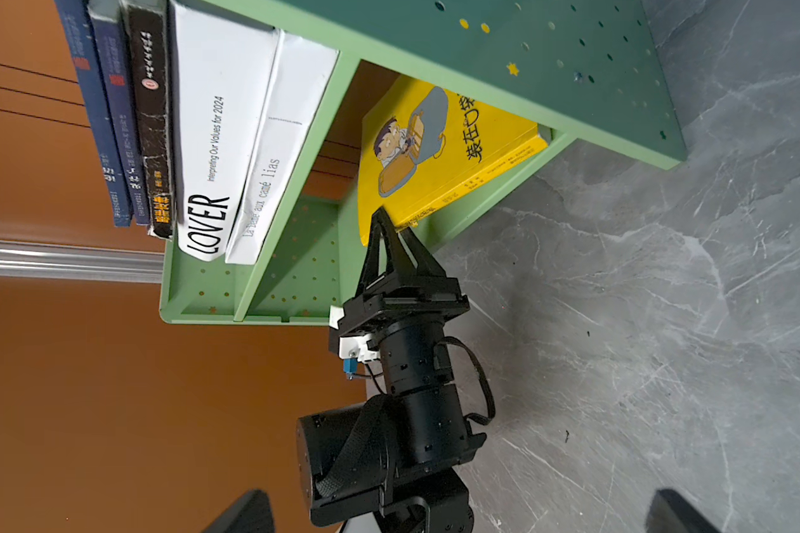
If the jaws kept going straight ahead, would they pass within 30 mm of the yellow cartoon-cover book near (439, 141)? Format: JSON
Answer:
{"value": true}
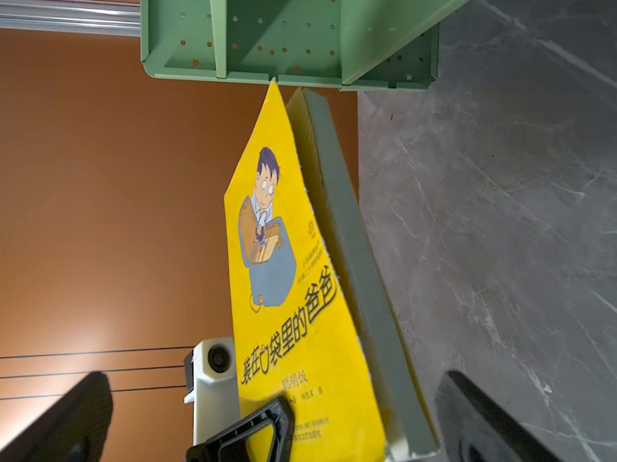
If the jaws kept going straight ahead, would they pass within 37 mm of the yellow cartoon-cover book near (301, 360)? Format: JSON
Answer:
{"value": false}
